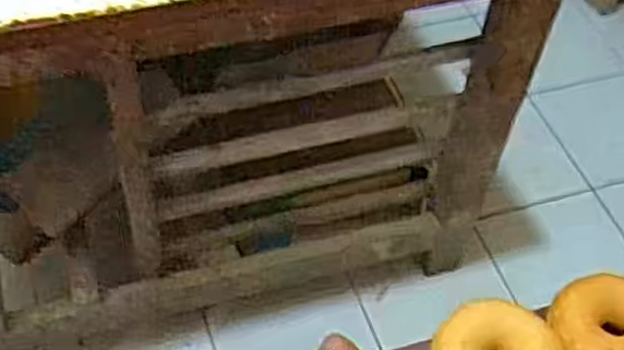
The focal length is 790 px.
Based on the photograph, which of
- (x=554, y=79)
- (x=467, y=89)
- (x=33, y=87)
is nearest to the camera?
(x=33, y=87)

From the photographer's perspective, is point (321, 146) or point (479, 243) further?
point (479, 243)

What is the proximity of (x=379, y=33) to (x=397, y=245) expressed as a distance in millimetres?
480

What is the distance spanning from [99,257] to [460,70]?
0.687 m

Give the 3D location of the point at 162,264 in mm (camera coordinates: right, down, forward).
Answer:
(-261, 156, 1360)

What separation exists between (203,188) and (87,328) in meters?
0.347

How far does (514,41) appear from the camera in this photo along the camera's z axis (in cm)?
120.3

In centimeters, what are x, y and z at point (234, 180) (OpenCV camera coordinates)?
(-13.4, 1.0, 135.0)

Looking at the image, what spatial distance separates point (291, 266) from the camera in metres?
1.511

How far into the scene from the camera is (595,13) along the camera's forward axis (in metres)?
2.335

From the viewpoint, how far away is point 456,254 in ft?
5.156

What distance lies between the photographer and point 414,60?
1.277 meters

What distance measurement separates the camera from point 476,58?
125.8 centimetres

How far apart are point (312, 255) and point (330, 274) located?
0.056 m

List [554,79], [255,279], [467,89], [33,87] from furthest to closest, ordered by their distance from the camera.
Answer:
[554,79], [255,279], [467,89], [33,87]

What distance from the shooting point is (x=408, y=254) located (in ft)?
5.100

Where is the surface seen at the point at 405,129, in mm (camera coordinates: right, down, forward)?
(162, -79, 1387)

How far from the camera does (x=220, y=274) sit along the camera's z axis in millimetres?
1438

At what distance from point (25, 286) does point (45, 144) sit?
28.8 cm

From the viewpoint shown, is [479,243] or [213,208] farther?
[479,243]

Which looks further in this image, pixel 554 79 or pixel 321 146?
pixel 554 79

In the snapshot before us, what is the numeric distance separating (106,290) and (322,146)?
0.458 meters

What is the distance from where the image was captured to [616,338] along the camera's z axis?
60.6cm
